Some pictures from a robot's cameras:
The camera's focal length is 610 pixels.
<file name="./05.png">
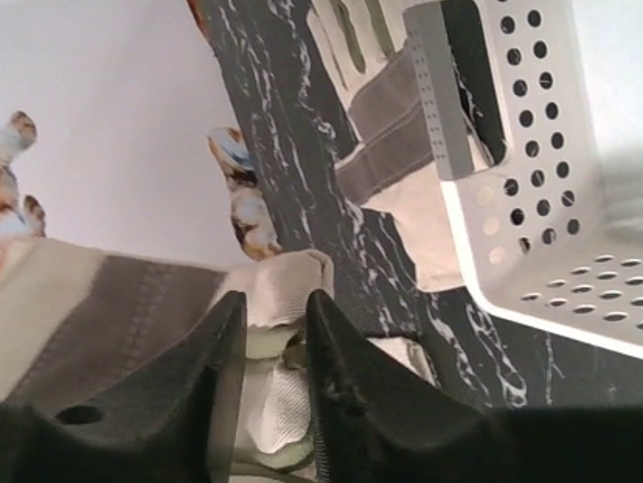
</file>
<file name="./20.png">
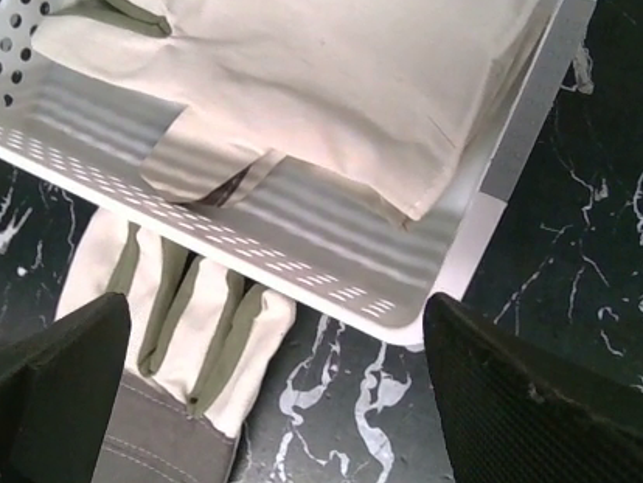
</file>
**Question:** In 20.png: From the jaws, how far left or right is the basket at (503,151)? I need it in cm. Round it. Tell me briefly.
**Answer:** Around 8 cm right.

